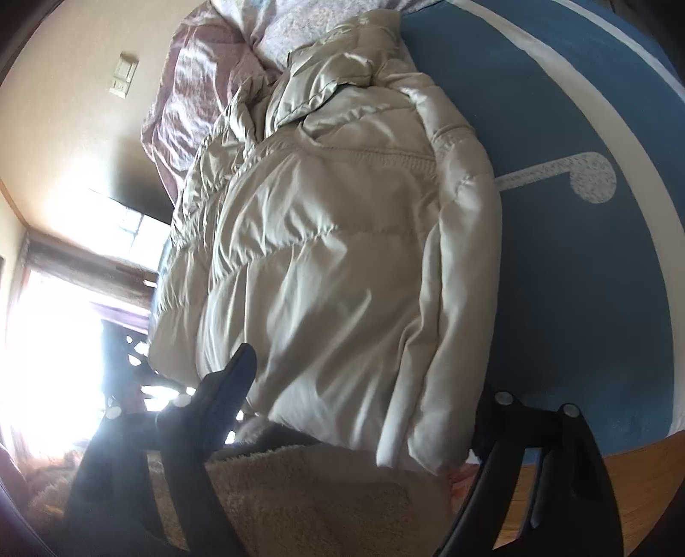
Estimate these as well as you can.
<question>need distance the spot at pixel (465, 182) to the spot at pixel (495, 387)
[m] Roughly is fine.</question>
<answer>Between the spot at pixel (465, 182) and the spot at pixel (495, 387), the distance is 0.08 m.</answer>
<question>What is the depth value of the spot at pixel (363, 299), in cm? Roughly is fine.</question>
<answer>The spot at pixel (363, 299) sits 9 cm from the camera.</answer>
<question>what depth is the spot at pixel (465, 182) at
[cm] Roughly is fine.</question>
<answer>The z-distance from the camera to the spot at pixel (465, 182) is 9 cm.</answer>
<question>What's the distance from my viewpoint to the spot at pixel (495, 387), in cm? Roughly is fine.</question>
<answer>The spot at pixel (495, 387) lies at roughly 9 cm from the camera.</answer>
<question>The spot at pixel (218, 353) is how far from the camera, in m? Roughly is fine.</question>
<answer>The estimated depth of the spot at pixel (218, 353) from the camera is 0.15 m.</answer>
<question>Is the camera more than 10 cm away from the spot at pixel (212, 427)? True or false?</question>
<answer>false</answer>
